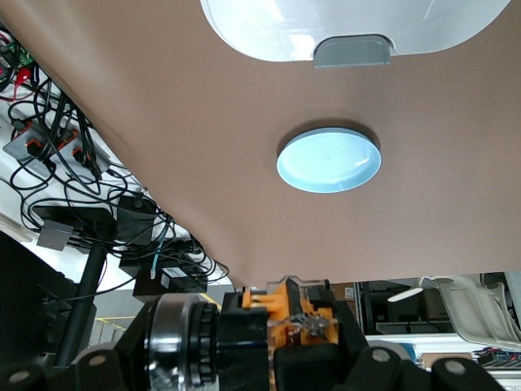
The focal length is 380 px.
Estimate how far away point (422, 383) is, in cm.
10.3
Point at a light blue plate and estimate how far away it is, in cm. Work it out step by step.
Pixel: (326, 160)
Edges: (278, 160), (380, 160)
Size in pixels = 380 - 278 = 102 px
Physical size: about 18.4 cm
Depth = focal length * physical size / size in pixels = 380 * 18.4 / 102 = 68.5 cm
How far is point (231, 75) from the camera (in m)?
0.541
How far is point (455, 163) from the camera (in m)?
0.703
